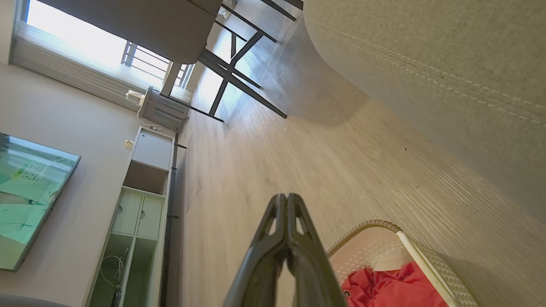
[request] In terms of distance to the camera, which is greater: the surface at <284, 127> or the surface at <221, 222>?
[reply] The surface at <221, 222>.
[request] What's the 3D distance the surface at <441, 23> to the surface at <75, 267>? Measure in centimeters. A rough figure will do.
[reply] 225 cm.
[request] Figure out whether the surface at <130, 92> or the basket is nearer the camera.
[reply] The basket.
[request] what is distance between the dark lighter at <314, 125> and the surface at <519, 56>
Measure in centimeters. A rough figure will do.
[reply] Dark lighter not visible.
